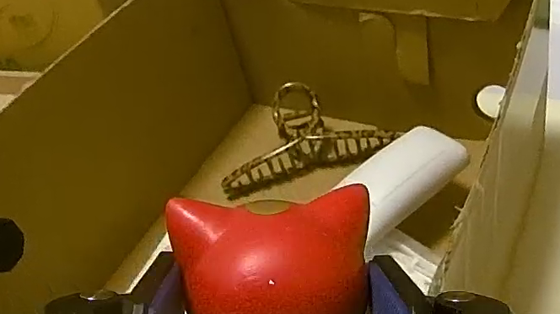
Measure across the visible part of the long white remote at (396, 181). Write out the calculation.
True size ≈ 3.6 cm
Edge pixels: (371, 156), (420, 205)
Size in the image = sqrt((420 - 371)^2 + (205 - 156)^2) = 69 px
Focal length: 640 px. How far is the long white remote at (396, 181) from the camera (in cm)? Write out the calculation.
Distance from the camera = focal length * true size / size in the image = 640 * 3.6 / 69 = 33.4 cm
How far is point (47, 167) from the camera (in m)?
0.308
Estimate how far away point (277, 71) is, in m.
0.426
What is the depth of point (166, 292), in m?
0.117
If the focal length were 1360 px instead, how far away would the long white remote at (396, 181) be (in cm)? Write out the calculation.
Distance from the camera = focal length * true size / size in the image = 1360 * 3.6 / 69 = 71.0 cm
